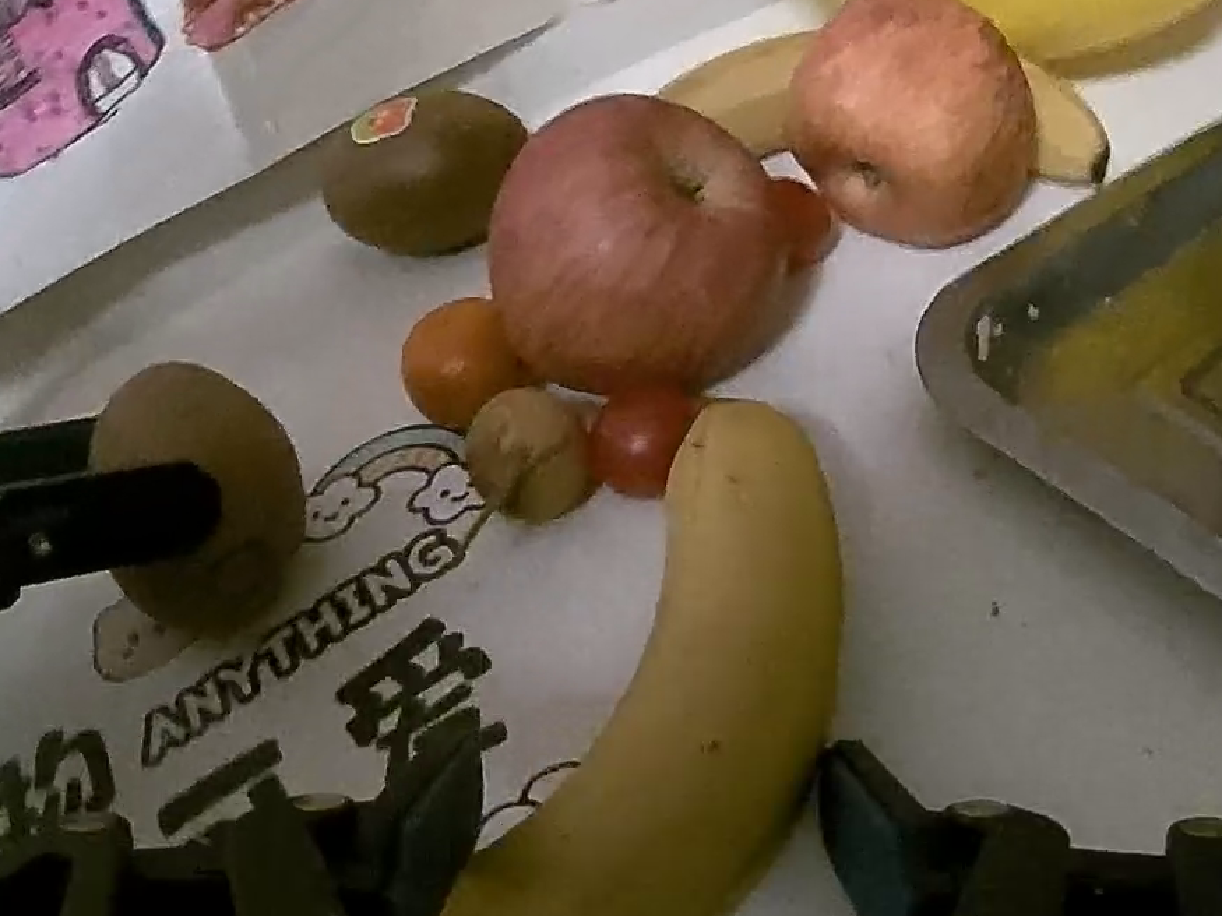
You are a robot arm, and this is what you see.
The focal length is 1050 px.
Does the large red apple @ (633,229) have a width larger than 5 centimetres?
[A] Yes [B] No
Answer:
[A] Yes
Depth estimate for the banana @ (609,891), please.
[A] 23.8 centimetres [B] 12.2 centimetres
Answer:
[B] 12.2 centimetres
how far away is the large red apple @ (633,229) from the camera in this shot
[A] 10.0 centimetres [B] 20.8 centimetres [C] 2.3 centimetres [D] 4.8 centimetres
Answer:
[B] 20.8 centimetres
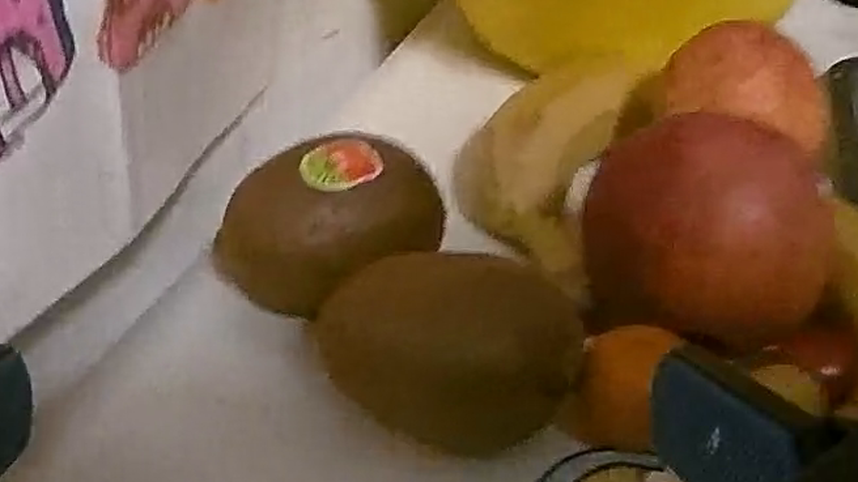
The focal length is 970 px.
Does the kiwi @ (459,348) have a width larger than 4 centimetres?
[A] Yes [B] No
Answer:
[A] Yes
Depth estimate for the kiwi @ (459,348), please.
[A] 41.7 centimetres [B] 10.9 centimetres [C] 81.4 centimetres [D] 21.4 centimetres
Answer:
[D] 21.4 centimetres
